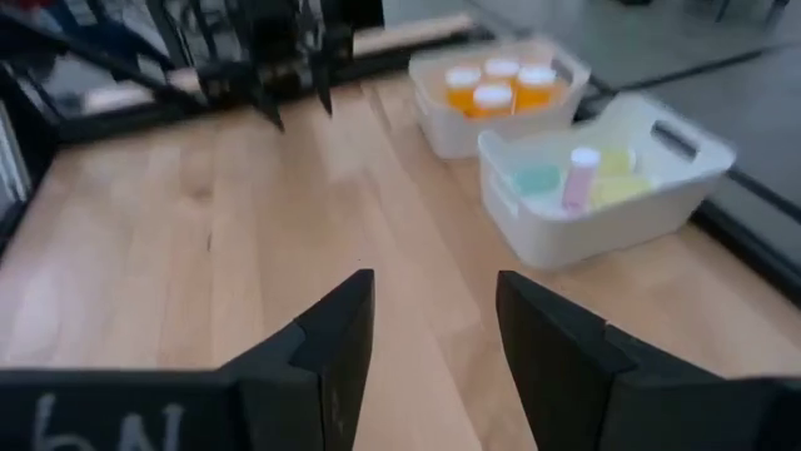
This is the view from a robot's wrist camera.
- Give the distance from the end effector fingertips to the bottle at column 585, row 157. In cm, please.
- Estimated at 33.6 cm.
